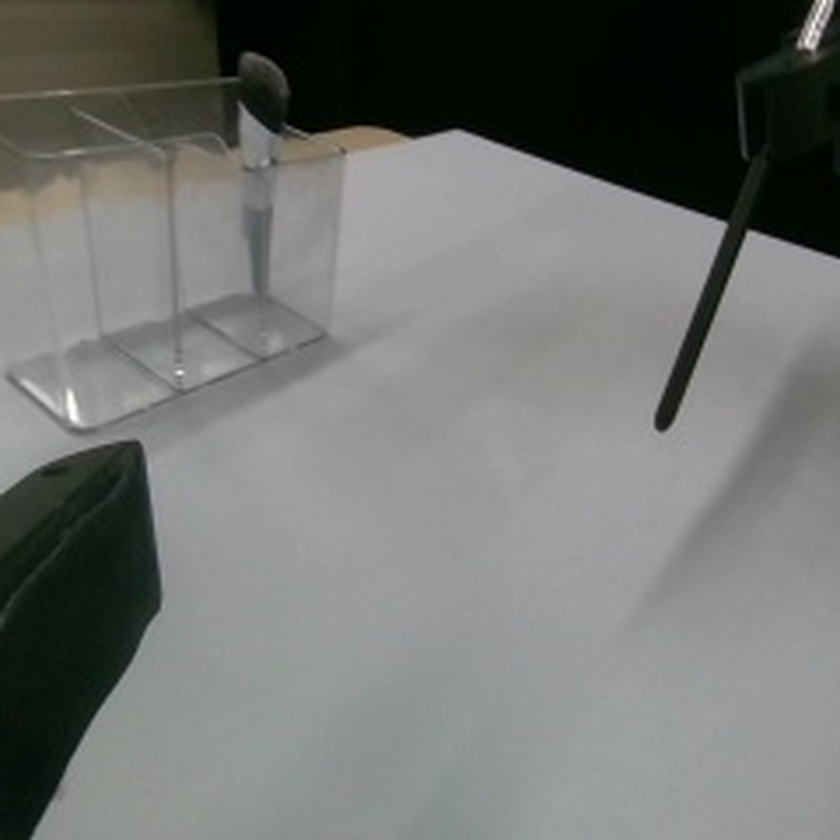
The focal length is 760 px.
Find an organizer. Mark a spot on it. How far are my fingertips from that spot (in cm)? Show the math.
Where the fingertips would meet: pixel (496, 471), depth ≈ 11.4 cm
Organizer: pixel (148, 299), depth ≈ 26.4 cm
Ahead = object depth - fingertip depth = 26.4 - 11.4 = 15.0 cm
Right of the fingertips ≈ -10.8 cm
Down from the fingertips ≈ -5.0 cm
Total distance = sqrt(ahead^2 + right^2 + down^2) = sqrt(15.0^2 + (-10.8)^2 + (-5.0)^2) = 19.1 cm
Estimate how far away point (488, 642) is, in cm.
22.2
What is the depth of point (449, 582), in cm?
23.9
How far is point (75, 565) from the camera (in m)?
0.072
